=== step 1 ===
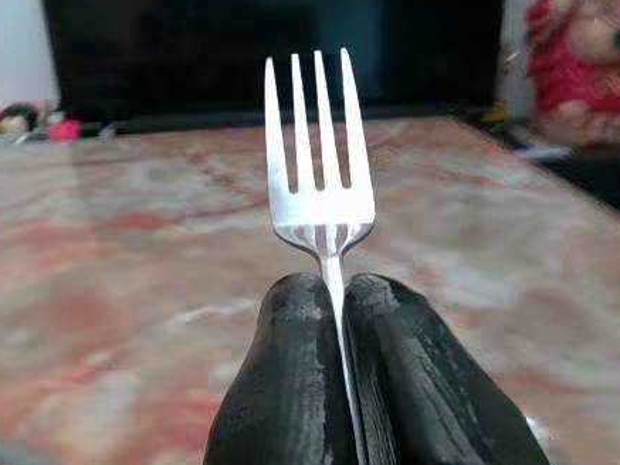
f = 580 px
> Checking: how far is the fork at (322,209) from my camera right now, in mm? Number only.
127
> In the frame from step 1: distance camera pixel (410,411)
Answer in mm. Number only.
64
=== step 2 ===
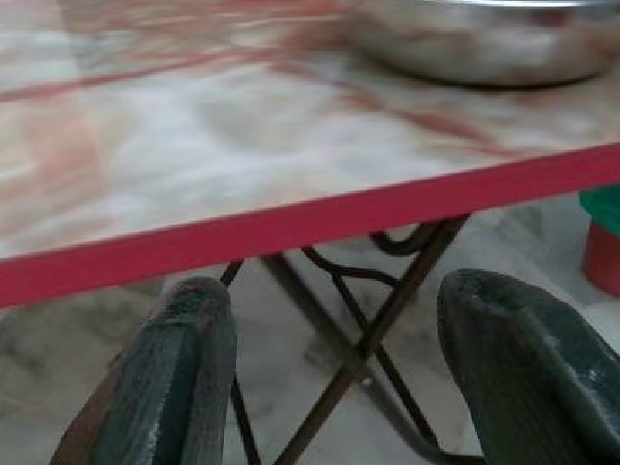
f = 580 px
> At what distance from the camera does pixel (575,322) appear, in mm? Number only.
74
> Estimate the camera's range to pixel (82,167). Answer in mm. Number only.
200
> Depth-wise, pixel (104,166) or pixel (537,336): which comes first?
pixel (537,336)
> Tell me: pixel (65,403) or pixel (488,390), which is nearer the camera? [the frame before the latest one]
pixel (488,390)
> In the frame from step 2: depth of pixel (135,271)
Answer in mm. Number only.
178
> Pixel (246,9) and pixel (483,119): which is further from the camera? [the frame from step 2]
pixel (246,9)
